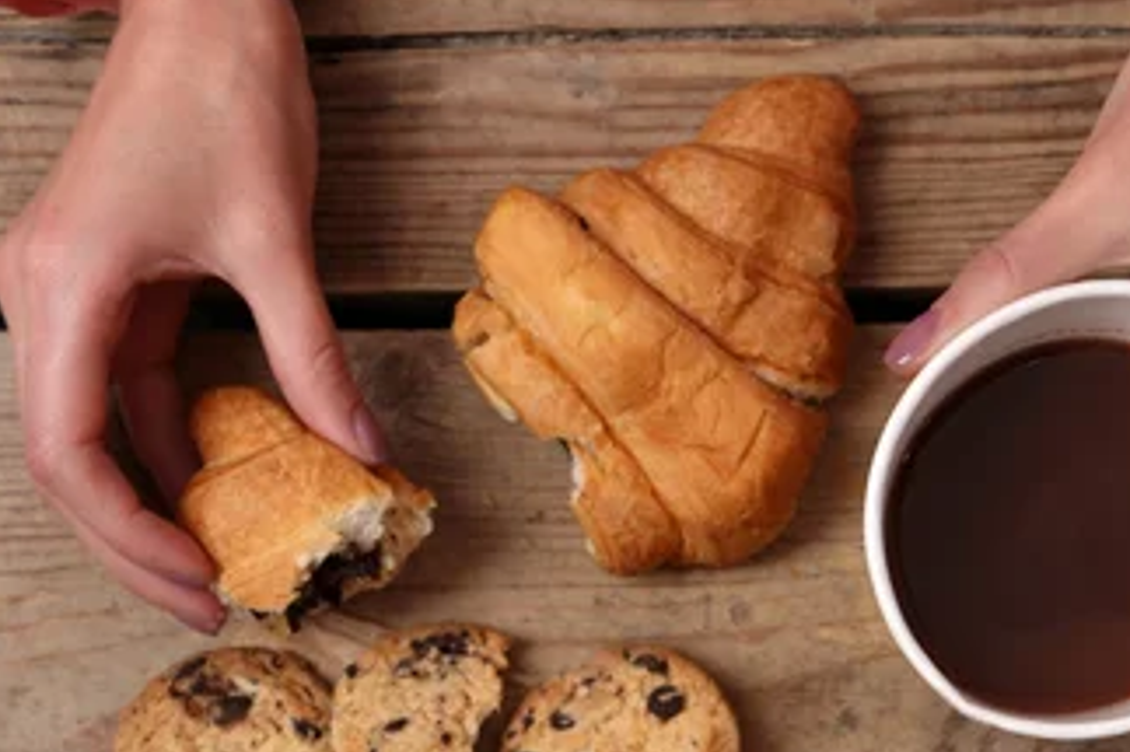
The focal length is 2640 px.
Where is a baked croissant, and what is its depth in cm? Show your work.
Pixel: (680, 327)
Opposite edges: (596, 557), (778, 78)
Apparent size = sqrt((778 - 596)**2 + (557 - 78)**2) = 512 px
True size ~ 11.6 cm
Depth = focal length * true size / apparent size = 2640 * 11.6 / 512 = 59.8 cm
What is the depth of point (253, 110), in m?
0.59
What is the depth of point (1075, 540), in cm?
57.8
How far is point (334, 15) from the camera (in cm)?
64.0
